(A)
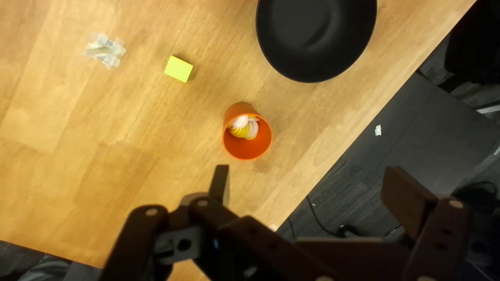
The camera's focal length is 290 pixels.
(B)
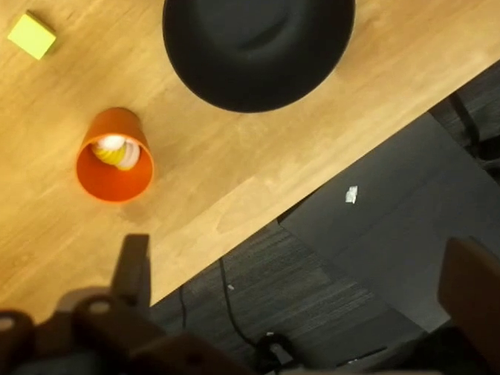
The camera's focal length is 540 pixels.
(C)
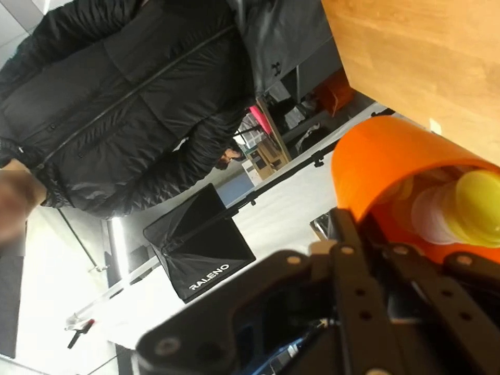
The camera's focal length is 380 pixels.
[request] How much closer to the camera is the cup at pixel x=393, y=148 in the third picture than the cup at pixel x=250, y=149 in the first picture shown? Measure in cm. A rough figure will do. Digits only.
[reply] 30
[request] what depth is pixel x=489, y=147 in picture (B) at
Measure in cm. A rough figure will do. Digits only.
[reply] 150
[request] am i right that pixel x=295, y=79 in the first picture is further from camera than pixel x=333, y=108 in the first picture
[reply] no
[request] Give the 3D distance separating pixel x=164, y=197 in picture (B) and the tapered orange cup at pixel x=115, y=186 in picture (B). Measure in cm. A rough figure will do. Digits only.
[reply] 10
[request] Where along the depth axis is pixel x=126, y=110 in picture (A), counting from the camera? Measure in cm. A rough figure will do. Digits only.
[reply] 47
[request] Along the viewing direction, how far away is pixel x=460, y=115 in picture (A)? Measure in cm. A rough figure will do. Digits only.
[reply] 89
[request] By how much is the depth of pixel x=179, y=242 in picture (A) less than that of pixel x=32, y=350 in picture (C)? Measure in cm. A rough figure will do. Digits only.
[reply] 307
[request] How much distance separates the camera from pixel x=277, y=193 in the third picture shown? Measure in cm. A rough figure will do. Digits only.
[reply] 160
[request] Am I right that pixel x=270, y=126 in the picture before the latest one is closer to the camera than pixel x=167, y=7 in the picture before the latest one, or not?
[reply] no
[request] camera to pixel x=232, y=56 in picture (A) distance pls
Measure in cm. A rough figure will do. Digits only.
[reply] 45
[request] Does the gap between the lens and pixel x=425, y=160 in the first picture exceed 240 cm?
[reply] no
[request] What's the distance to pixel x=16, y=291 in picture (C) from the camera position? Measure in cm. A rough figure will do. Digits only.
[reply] 341
